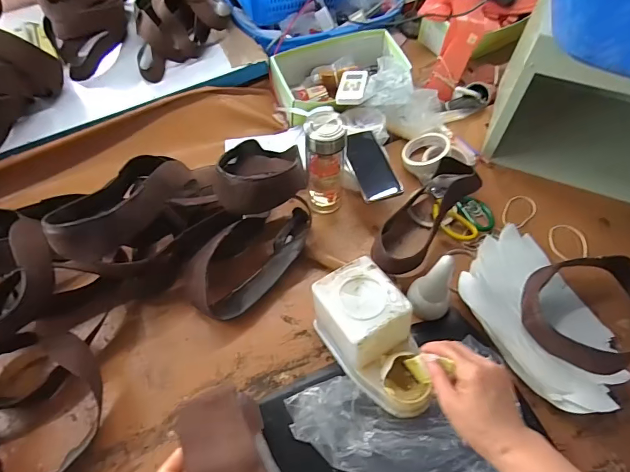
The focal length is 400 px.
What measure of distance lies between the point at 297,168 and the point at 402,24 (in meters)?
0.618

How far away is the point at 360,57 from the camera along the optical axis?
3.127 ft

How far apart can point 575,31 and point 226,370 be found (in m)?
0.670

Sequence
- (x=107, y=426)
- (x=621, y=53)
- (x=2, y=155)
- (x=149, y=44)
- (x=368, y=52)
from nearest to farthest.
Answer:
(x=621, y=53)
(x=107, y=426)
(x=2, y=155)
(x=149, y=44)
(x=368, y=52)

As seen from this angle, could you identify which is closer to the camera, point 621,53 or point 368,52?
point 621,53

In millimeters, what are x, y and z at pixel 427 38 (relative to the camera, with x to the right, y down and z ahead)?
(286, -505, 1029)

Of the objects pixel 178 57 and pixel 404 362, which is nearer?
pixel 404 362

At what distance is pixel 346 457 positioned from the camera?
1.735 ft

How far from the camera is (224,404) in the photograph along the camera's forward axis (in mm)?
399

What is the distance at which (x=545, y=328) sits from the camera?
0.578 metres

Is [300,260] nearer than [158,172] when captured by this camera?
No

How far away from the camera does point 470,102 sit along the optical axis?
0.889m

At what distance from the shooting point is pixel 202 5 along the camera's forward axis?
90.2 cm

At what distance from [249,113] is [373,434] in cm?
68.1

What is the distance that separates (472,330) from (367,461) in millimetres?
263

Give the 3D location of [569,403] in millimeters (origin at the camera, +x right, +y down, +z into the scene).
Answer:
(359, 236, 569)

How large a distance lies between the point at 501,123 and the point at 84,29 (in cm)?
88.5

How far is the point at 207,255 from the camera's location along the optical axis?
0.625 m

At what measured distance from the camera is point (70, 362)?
22.25 inches

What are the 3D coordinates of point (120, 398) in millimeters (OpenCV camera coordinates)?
(-294, 246, 609)

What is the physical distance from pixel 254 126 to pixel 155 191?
0.362 metres

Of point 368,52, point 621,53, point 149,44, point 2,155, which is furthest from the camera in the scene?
point 368,52

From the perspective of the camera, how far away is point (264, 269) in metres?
0.690
